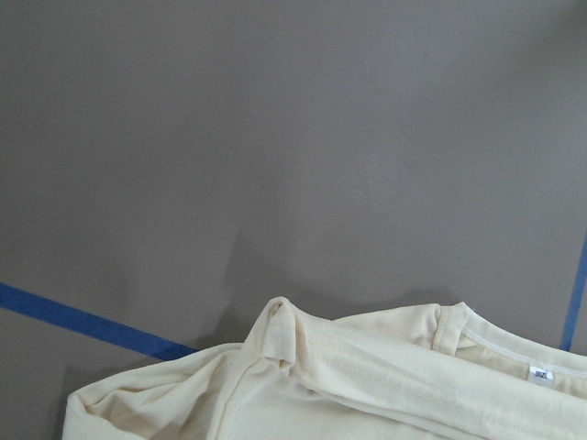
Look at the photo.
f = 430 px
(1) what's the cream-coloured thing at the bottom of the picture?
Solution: it looks like a shirt or similar top.
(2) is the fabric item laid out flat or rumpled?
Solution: it's rumpled, with folds and creases bunched up in it.
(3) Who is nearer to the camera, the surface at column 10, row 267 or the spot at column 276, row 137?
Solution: I'd say the surface at column 10, row 267.
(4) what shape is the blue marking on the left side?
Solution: it's a long, straight, narrow strip.
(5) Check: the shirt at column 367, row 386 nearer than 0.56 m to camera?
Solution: yep
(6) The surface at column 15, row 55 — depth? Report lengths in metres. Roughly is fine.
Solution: I'd estimate 0.20 m.
